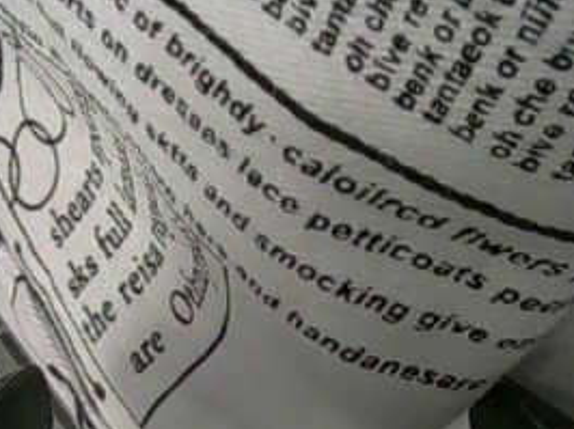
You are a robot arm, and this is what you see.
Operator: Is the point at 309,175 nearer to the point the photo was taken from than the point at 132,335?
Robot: yes
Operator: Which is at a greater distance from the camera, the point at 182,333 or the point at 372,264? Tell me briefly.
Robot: The farther one is the point at 182,333.
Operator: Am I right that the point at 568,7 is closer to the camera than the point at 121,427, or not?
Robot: yes
